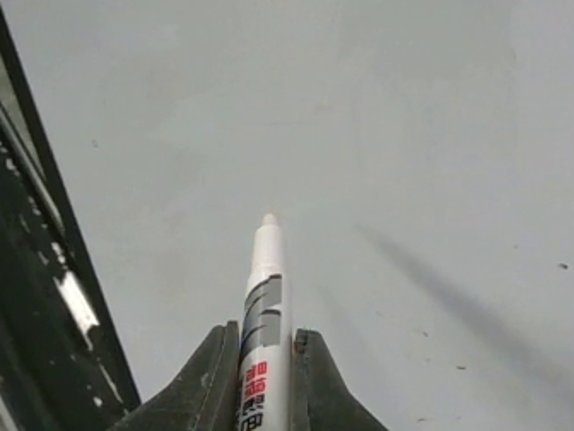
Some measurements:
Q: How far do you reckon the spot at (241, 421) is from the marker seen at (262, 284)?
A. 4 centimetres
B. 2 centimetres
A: A. 4 centimetres
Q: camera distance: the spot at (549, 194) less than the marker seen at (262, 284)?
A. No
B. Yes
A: A. No
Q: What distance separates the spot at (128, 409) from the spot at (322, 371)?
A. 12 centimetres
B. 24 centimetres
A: B. 24 centimetres
